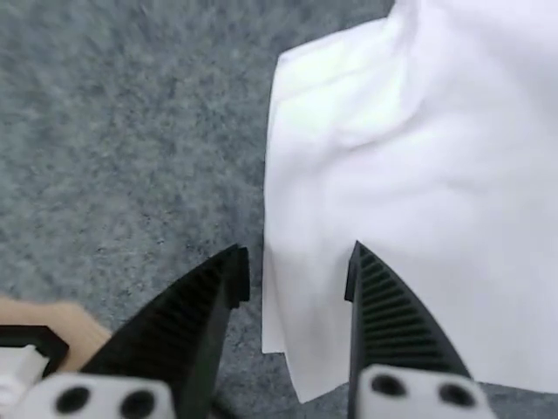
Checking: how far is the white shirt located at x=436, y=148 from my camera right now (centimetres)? Approx. 11.3 centimetres.
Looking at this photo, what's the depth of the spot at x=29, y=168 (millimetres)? Approx. 122 millimetres.
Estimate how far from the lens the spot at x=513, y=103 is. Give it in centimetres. Approx. 10.8 centimetres.
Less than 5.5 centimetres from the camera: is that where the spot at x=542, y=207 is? No.
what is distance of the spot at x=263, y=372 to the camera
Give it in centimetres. Approx. 15.7 centimetres.
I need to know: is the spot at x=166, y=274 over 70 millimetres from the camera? Yes.
